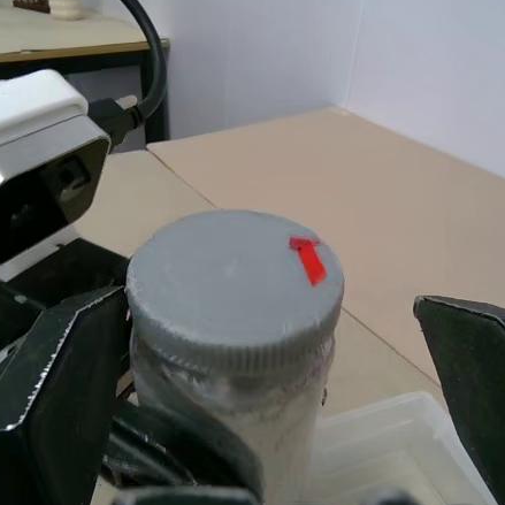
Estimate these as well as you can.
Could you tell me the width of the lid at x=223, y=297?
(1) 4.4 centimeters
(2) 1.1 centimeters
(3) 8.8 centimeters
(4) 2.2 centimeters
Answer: 1
